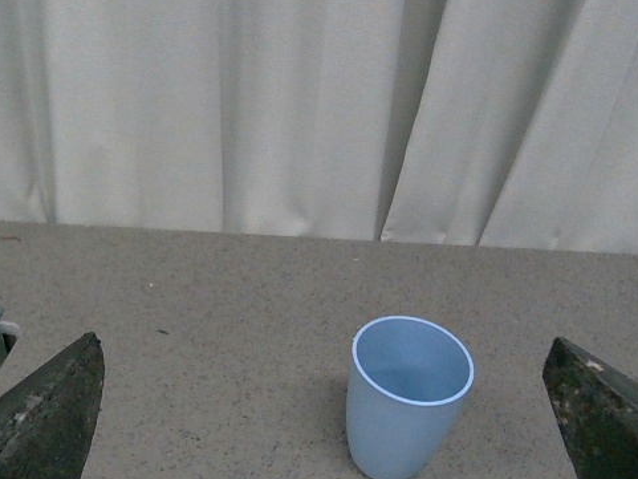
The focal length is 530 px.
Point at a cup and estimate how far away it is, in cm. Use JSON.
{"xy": [411, 373], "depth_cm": 39.8}
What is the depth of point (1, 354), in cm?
48.4
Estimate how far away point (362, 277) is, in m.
0.598
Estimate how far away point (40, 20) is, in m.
0.526
